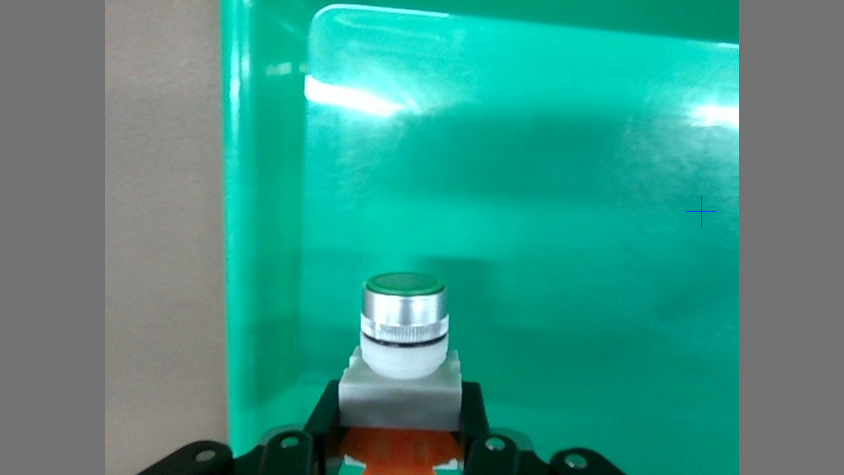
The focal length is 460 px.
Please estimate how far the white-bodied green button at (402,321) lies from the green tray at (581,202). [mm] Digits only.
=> 87
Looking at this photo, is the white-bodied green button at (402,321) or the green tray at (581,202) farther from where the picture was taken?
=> green tray
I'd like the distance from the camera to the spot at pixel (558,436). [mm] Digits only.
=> 198
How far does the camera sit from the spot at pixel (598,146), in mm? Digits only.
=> 168
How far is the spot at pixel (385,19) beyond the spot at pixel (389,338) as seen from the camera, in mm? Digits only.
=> 31
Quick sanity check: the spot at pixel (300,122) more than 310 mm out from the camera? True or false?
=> False.
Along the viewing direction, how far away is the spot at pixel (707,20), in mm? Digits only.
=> 147
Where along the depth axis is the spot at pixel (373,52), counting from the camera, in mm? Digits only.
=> 168
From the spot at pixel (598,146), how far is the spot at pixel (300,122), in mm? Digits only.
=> 112
